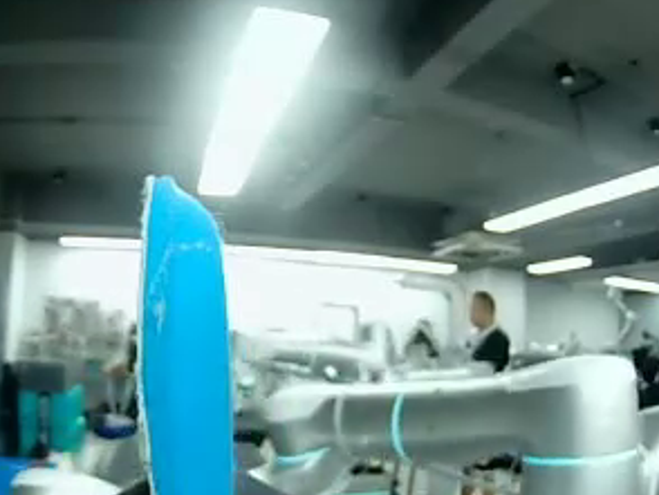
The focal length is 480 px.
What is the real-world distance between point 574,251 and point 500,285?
114.1 centimetres

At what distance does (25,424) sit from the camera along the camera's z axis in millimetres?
1545

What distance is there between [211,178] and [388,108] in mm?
1342

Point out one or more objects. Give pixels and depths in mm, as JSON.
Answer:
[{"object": "blue insole", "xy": [184, 381], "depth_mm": 72}]

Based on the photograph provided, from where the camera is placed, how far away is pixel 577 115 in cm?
319.6

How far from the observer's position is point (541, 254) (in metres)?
5.524

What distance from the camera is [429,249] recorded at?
5363 millimetres

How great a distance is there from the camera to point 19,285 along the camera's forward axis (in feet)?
13.917

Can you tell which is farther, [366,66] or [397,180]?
[397,180]

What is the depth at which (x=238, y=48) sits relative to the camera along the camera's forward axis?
1813mm

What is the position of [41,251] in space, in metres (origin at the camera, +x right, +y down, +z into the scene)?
(-3.065, -0.010, 4.431)

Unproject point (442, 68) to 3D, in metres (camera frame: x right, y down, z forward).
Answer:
(0.653, -0.959, 2.400)

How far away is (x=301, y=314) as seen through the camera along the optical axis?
16.106ft

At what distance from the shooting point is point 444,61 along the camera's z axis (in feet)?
7.635

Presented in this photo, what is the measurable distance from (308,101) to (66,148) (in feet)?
7.332

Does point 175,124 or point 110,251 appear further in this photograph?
point 110,251

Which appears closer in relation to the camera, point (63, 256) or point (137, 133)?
point (137, 133)

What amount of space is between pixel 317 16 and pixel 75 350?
417.2cm
